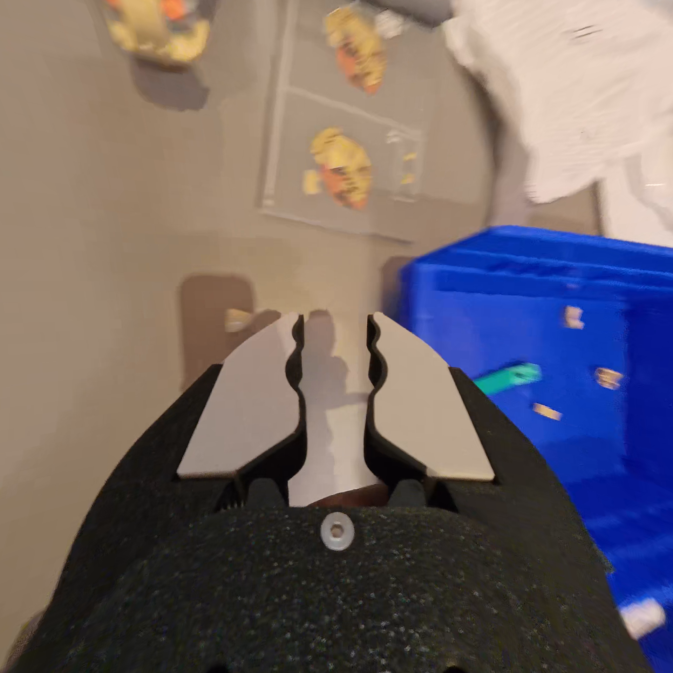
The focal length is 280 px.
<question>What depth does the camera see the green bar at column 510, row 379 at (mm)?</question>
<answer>roughly 253 mm</answer>
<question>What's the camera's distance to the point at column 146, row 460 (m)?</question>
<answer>roughly 0.064 m</answer>
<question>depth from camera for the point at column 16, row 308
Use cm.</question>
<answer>roughly 17.2 cm</answer>
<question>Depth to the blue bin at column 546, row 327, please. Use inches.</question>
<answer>roughly 10.8 in</answer>
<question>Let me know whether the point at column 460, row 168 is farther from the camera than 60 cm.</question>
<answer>no</answer>
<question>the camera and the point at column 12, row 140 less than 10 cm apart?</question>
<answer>no</answer>
